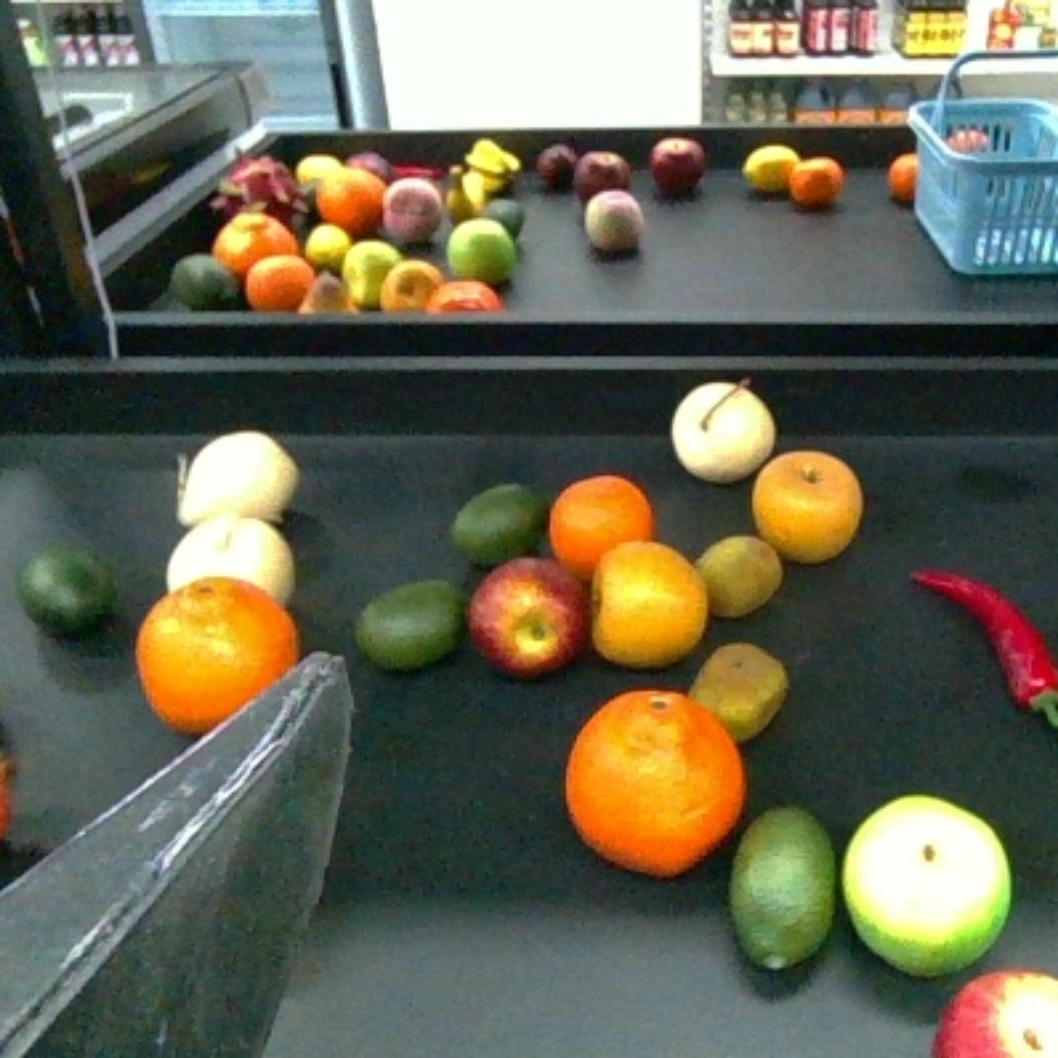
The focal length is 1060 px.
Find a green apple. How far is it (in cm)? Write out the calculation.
Position in the image: (926, 873)
Edge pixels: (866, 943), (985, 825)
Span in the image = sqrt((985 - 866)^2 + (943 - 825)^2) = 168 px
Actual span ≈ 8.7 cm
Distance from the camera = focal length * actual span / span in the image = 1060 * 8.7 / 168 = 54.9 cm
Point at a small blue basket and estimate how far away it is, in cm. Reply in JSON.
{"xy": [1000, 208], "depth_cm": 134.4}
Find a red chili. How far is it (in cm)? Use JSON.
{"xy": [1032, 673], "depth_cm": 69.8}
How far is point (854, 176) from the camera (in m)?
1.74
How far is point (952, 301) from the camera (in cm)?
131.3
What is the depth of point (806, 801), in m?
0.64
